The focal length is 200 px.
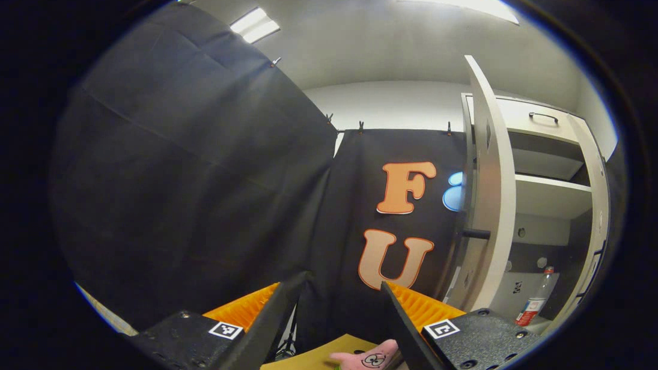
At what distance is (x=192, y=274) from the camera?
0.421 m

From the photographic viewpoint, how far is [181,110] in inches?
15.37

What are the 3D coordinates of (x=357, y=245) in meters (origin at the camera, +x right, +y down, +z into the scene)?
(0.138, 0.330, 0.876)

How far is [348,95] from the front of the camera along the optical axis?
1.795m

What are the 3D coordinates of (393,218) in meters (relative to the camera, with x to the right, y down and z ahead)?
(0.301, 0.178, 0.841)

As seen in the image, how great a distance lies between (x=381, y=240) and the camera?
826mm

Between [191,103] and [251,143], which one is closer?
[191,103]

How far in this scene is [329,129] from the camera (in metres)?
1.138

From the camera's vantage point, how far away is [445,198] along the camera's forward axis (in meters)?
0.748

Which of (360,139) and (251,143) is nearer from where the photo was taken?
(251,143)

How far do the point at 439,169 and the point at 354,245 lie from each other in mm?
588

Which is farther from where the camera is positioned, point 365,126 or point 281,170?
point 365,126

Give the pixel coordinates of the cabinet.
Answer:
(552, 200)

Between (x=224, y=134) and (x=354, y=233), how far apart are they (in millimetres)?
753

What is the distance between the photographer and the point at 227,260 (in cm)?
54.8

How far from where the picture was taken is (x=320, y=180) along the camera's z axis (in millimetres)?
1051

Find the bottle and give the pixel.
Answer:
(535, 300)

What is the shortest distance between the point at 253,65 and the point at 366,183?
0.839 m

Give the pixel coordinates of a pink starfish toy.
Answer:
[366,360]

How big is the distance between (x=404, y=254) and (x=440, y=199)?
329 millimetres

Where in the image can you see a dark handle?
(476, 233)
